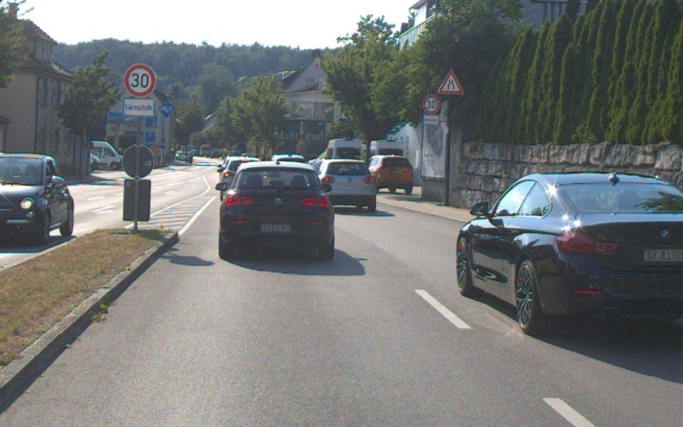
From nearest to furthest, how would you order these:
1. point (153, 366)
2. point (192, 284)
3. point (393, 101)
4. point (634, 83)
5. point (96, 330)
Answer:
point (153, 366)
point (96, 330)
point (192, 284)
point (634, 83)
point (393, 101)

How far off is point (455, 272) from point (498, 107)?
63.7ft

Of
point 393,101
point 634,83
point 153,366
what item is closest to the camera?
point 153,366

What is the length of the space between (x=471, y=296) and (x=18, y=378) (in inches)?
262

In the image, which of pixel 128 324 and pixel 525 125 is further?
pixel 525 125

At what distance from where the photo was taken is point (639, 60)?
25.2 m

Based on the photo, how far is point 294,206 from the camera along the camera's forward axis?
16410 mm

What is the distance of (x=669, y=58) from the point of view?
78.6ft

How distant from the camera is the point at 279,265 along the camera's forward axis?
16.5m

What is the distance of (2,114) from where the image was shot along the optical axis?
229ft

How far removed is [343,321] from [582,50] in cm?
1928

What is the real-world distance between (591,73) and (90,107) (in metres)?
48.2

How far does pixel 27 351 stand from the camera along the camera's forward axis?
810 cm

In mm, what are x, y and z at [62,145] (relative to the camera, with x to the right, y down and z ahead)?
(-19002, -4407, 76232)

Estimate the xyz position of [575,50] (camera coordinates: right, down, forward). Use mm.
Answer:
(5915, -3932, 28895)

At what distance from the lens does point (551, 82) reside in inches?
1184

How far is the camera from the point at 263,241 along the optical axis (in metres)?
16.3

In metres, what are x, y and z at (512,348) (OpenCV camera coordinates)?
(1.40, 1.05, 9.49)

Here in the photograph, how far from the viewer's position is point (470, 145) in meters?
36.0

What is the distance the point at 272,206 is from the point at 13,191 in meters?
5.40

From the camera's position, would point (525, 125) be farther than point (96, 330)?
Yes

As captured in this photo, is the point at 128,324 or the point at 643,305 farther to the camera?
the point at 128,324

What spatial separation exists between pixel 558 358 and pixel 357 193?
23.2m
